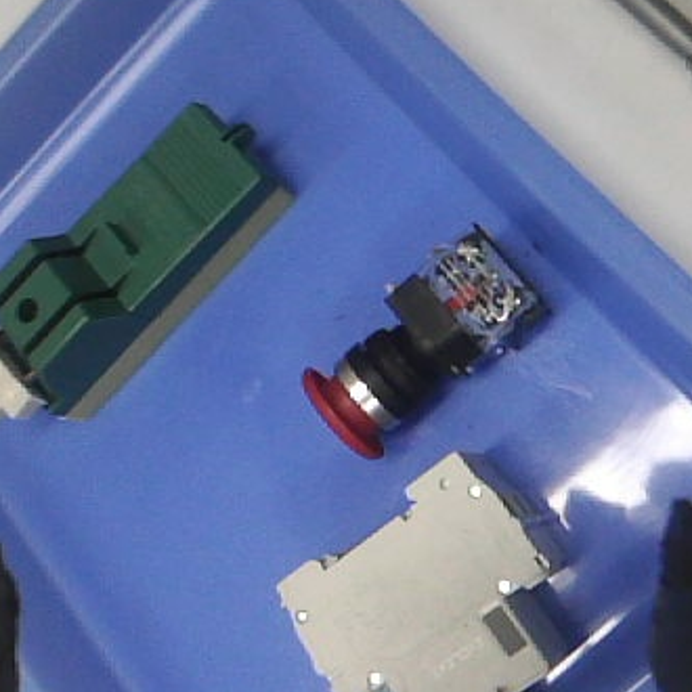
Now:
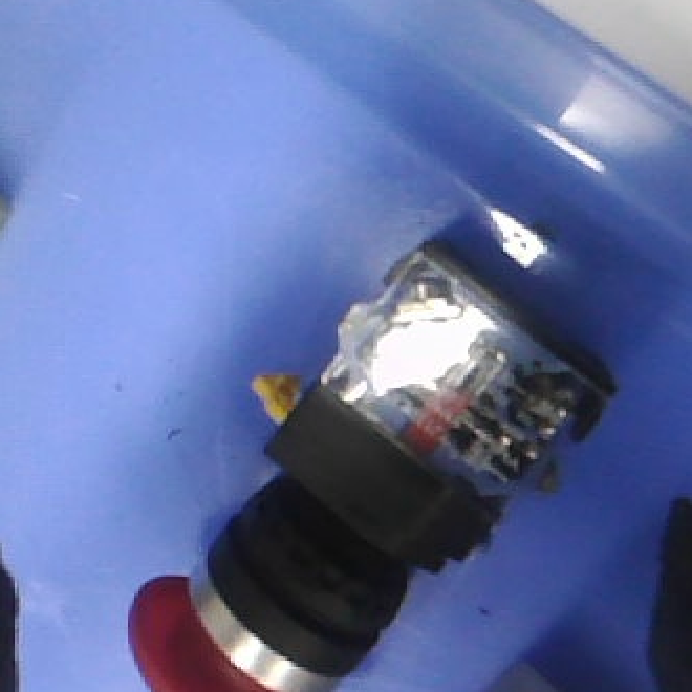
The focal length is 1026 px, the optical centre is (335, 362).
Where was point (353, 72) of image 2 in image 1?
[466, 162]
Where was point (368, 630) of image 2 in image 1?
[411, 393]
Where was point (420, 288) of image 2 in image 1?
[469, 242]
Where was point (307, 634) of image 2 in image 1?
[385, 385]
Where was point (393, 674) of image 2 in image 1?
[418, 454]
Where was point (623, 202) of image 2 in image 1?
[560, 221]
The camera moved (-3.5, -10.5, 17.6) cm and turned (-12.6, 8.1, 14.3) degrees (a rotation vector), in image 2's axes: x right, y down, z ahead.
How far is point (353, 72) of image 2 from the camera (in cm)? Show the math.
Same point in image 1: (466, 162)
Lens distortion: small
Without the rotation = (466, 162) rotated by (12.6, -8.1, -14.3) degrees = (239, -93)
Shift in y = -93 - 72 = -165 px
Pixels from centre = -93 - 362 = -455 px
Depth = (focal length * move down - pixels from centre * move ahead) / shift = (1026 * (-10.5) - (-455) * 17.6) / (-165) = (-10773 - (-8008)) / (-165) = -2765 / (-165) = 16.8 cm
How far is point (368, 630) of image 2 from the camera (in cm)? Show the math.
Same point in image 1: (411, 393)
Lens distortion: small
Without the rotation = (411, 393) rotated by (12.6, -8.1, -14.3) degrees = (244, 165)
Shift in y = 165 - 630 = -465 px
Pixels from centre = 165 - 362 = -197 px
Depth = (focal length * move down - pixels from centre * move ahead) / shift = (1026 * (-10.5) - (-197) * 17.6) / (-465) = (-10773 - (-3467.2)) / (-465) = -7305.8 / (-465) = 15.7 cm
